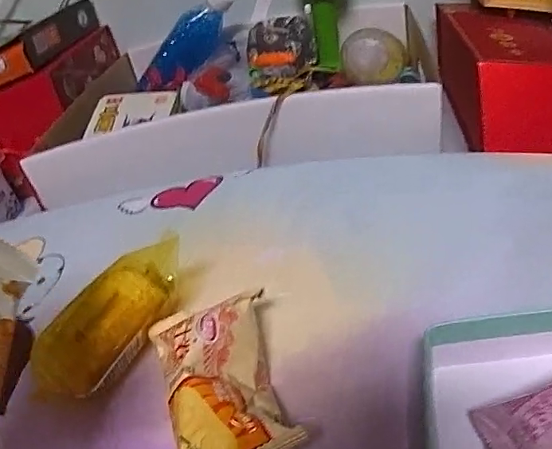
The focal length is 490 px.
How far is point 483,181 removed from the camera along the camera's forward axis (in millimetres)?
331

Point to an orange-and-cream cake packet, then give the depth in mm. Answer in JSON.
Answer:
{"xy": [222, 392], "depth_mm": 195}

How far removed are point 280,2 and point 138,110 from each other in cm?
26.0

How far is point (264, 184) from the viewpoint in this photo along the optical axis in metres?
0.373

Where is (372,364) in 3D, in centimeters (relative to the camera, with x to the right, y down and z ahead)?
(4.7, 6.7, 22.8)

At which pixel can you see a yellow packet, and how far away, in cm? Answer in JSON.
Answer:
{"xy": [107, 320], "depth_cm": 23.8}

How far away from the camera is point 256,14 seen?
0.664 meters

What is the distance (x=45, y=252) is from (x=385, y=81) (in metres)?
0.349

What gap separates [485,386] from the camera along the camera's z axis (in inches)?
7.94

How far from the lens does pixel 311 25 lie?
0.617 meters

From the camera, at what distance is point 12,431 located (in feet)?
0.791

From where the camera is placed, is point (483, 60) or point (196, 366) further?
point (483, 60)

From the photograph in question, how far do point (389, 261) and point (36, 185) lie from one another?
38.3 centimetres

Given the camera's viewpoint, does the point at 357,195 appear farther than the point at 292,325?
Yes

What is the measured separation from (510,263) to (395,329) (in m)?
0.085

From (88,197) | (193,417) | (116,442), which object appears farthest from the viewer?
(88,197)

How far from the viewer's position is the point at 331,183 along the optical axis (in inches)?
14.12

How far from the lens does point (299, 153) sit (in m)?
0.425

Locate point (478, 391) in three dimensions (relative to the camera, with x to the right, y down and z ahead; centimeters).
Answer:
(9.3, 7.3, 20.1)
